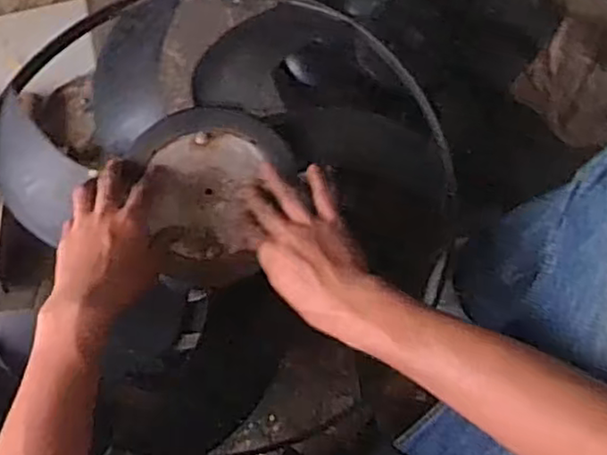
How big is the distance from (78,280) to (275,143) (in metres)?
0.22

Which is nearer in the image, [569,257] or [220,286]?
[569,257]

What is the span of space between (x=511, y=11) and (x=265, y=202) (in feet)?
1.71

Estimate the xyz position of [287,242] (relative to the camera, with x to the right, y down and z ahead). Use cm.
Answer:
(-1.2, 1.2, 54.1)

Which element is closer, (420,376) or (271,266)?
(420,376)

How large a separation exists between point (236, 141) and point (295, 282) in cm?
18.1

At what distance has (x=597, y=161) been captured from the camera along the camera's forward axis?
510 millimetres

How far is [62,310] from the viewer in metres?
0.50

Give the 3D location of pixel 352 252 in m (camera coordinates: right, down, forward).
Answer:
(0.038, 0.019, 0.522)

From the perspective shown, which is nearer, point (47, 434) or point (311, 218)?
point (47, 434)

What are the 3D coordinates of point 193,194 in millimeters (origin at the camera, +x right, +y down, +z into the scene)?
(-102, -31, 634)

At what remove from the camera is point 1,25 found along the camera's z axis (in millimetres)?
1013

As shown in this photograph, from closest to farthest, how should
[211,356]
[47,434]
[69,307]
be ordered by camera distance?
[47,434], [69,307], [211,356]

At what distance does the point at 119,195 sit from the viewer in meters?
0.58

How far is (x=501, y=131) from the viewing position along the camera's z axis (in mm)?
915

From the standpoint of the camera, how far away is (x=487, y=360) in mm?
431

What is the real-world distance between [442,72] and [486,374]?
2.120 feet

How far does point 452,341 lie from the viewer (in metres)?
0.45

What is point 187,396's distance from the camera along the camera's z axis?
630 millimetres

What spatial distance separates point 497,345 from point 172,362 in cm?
32.1

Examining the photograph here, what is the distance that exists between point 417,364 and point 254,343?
199 millimetres

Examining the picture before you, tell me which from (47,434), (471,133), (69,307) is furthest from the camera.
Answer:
(471,133)

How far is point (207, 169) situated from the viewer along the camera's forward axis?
63.8 cm
